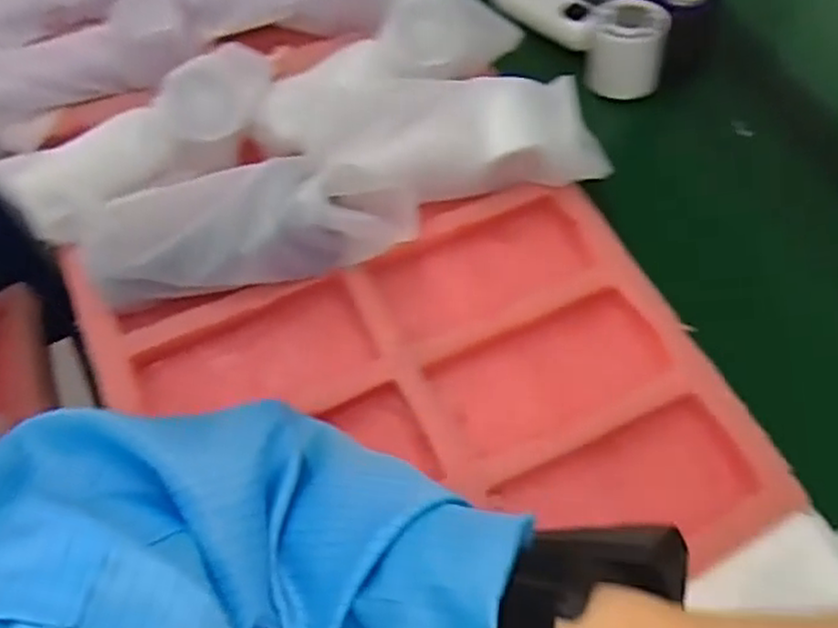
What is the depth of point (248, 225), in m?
0.414
